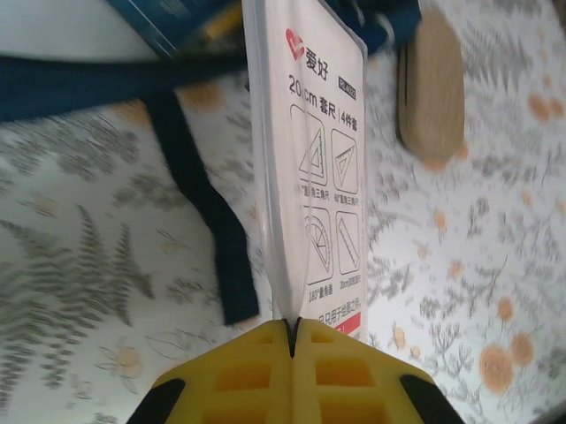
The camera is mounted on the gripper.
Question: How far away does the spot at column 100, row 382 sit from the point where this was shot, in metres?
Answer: 0.187

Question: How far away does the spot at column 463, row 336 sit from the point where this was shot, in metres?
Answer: 0.293

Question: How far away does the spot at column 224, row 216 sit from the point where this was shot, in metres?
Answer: 0.237

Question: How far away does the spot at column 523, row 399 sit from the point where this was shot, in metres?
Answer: 0.301

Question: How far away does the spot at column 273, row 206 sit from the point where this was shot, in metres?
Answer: 0.095

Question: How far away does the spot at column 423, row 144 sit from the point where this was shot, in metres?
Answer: 0.301

